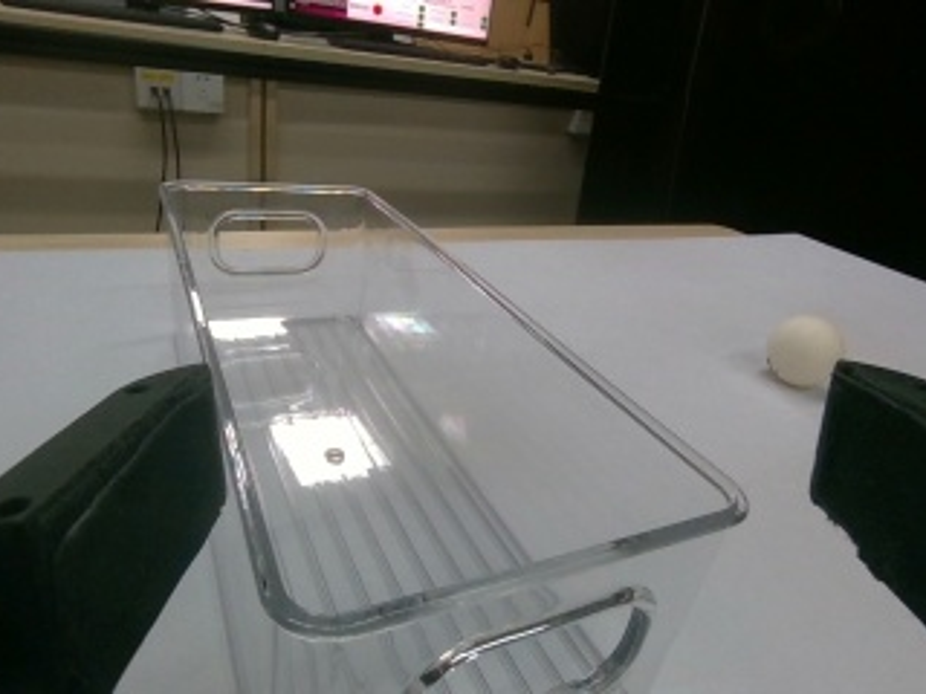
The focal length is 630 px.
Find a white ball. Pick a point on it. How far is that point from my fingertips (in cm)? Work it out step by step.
Where the fingertips would meet: pixel (508, 389), depth ≈ 11.4 cm
White ball: pixel (805, 348), depth ≈ 33.6 cm
Forward = object depth - fingertip depth = 33.6 - 11.4 = 22.2 cm
Right of the fingertips ≈ 17.9 cm
Down from the fingertips ≈ -0.7 cm
Distance = sqrt(forward^2 + right^2 + down^2) = sqrt(22.2^2 + 17.9^2 + (-0.7)^2) = 28.5 cm
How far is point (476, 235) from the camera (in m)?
0.599
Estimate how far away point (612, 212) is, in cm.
154.2
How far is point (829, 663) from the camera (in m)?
0.190
